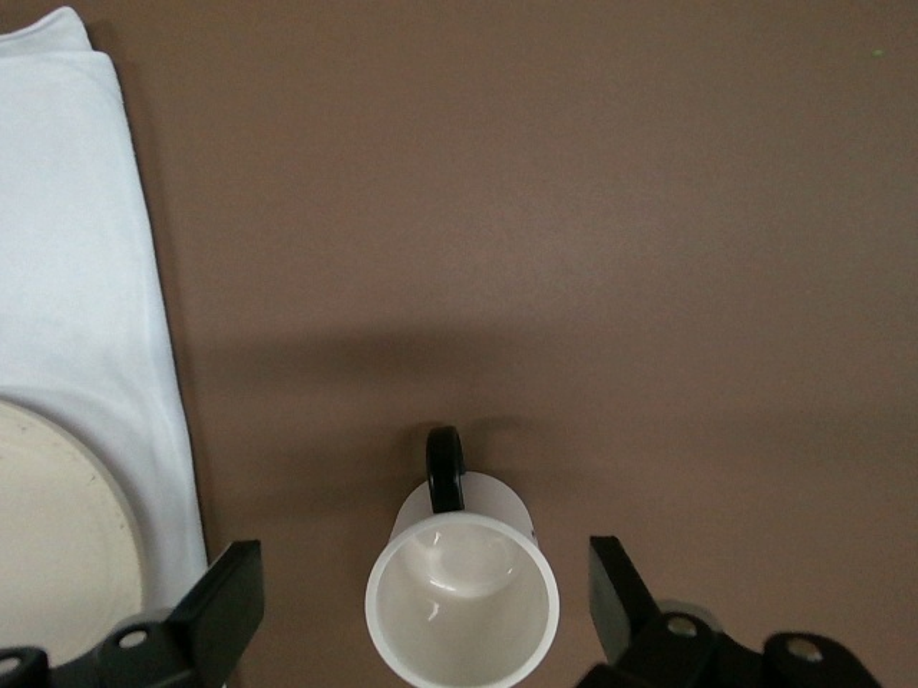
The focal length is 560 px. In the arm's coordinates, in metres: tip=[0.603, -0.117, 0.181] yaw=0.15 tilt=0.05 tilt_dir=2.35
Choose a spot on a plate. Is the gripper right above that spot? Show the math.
Plate: at (72, 569)
Going straight down, the gripper lands at: (447, 435)
Offset right in the picture ~ -0.238 m
Offset up in the picture ~ -0.092 m
Picture right, in the arm's axes = (cos(yaw), sin(yaw)) = (cos(0.15), sin(0.15)) = (0.989, 0.149)
Picture up, in the arm's axes = (-sin(yaw), cos(yaw)) = (-0.149, 0.989)
Move = offset right * picture right + offset up * picture up = -0.238 * (0.989, 0.149) + (-0.092) * (-0.149, 0.989) = (-0.222, -0.126) m
Target = tip + move = (0.603, -0.117) + (-0.222, -0.126) = (0.381, -0.243) m
Length of the move = sqrt((-0.222)**2 + (-0.126)**2) = 0.255 m
Lined up (within 0.02 m)? 0.255 >= 0.02, so no
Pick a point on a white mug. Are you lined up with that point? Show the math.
White mug: at (464, 605)
Going straight down, the gripper lands at: (447, 435)
Offset right in the picture ~ 0.007 m
Offset up in the picture ~ -0.117 m
Picture right, in the arm's axes = (cos(yaw), sin(yaw)) = (cos(0.15), sin(0.15)) = (0.989, 0.149)
Picture up, in the arm's axes = (-sin(yaw), cos(yaw)) = (-0.149, 0.989)
Move = offset right * picture right + offset up * picture up = 0.007 * (0.989, 0.149) + (-0.117) * (-0.149, 0.989) = (0.024, -0.115) m
Target = tip + move = (0.603, -0.117) + (0.024, -0.115) = (0.627, -0.232) m
Length of the move = sqrt(0.024**2 + (-0.115)**2) = 0.117 m
Lined up (within 0.02 m)? 0.117 >= 0.02, so no
